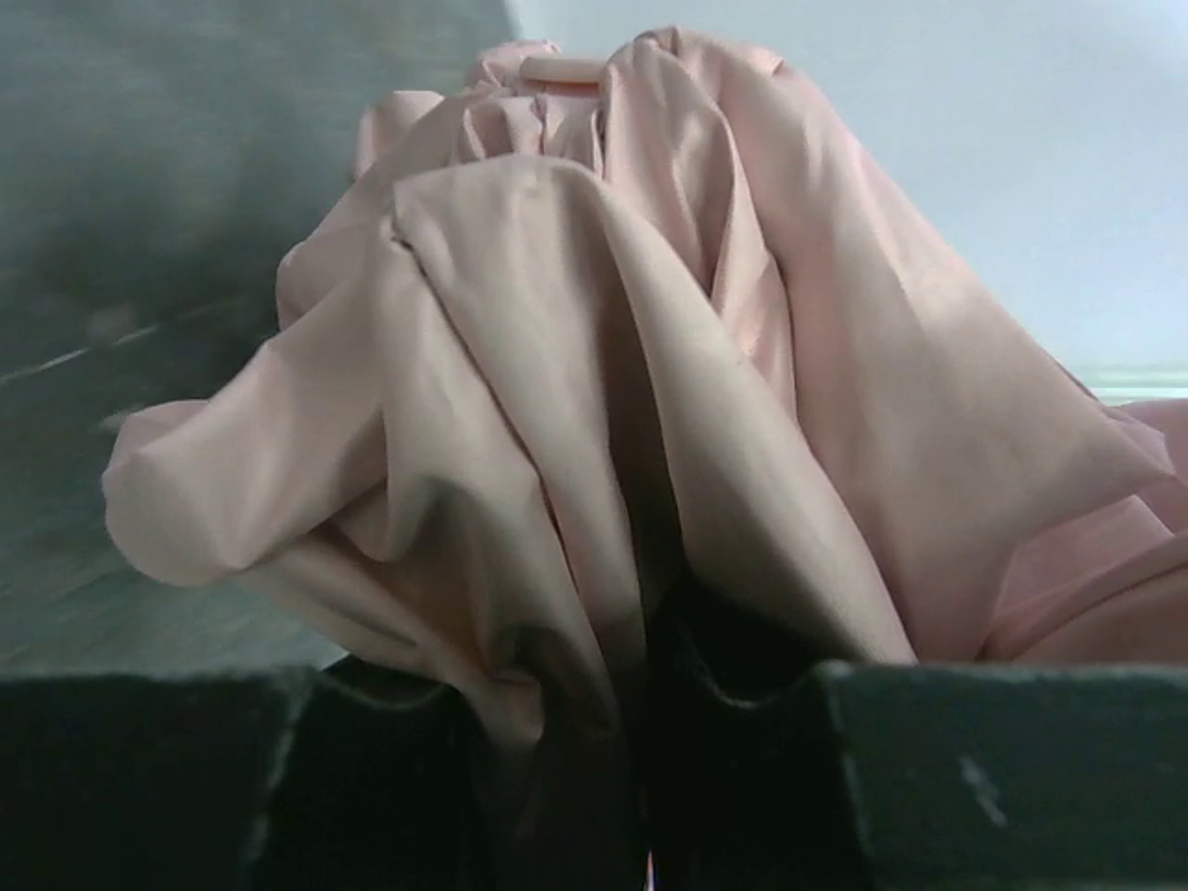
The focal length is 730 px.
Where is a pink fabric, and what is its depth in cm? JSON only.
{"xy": [620, 329], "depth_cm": 8.0}
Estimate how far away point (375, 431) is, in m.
0.072
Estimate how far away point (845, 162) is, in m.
0.084
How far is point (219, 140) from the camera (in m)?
0.231
